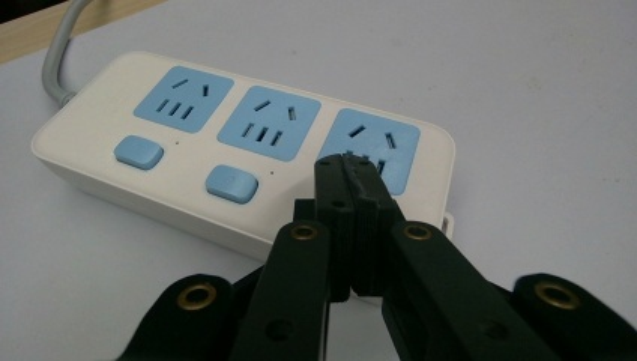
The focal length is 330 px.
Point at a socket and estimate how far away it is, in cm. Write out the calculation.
Position in the image: (373, 137)
Opposite edges: (332, 125), (410, 164)
Size in pixels = √((410 − 332)² + (164 − 125)²) = 87 px
Real size ≈ 3.4 cm
Distance from the camera = focal length × real size ÷ size in pixels = 330 × 3.4 ÷ 87 = 12.9 cm
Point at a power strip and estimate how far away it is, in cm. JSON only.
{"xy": [193, 142], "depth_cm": 13.1}
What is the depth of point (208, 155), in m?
0.127
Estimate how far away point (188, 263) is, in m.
0.134
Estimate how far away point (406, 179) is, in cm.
11.7
